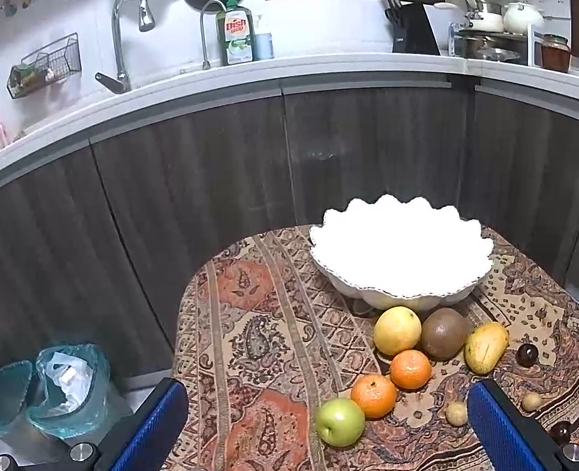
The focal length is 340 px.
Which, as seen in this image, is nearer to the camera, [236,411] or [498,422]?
[498,422]

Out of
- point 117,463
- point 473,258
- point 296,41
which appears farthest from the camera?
point 296,41

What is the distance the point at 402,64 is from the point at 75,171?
2.317ft

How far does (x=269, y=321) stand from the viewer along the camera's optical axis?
0.46 meters

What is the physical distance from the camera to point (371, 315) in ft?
1.46

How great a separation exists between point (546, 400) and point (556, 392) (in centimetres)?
2.2

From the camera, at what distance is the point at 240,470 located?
0.27 m

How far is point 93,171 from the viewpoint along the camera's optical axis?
0.61m

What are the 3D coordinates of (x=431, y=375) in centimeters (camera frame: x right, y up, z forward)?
(16.1, -15.8, 33.8)

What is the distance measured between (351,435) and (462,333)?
182mm

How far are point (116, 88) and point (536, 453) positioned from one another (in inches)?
44.88

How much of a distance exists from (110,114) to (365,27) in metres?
0.96

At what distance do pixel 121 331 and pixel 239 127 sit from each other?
59.2 centimetres

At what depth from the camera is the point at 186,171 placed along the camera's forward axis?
666mm

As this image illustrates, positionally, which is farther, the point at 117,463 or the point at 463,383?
the point at 463,383

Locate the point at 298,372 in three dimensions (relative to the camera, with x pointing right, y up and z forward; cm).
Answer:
(0.9, -15.9, 37.5)

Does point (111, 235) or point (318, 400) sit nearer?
point (318, 400)

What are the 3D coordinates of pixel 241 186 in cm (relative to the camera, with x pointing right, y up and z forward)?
(-10.2, 10.4, 70.8)

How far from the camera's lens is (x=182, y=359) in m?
0.42

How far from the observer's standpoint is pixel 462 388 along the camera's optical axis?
315 millimetres

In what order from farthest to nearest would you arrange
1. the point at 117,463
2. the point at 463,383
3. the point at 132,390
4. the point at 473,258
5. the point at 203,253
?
the point at 132,390 → the point at 203,253 → the point at 473,258 → the point at 463,383 → the point at 117,463

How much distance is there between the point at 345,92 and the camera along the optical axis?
65.6 centimetres

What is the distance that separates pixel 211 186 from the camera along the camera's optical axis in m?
0.69
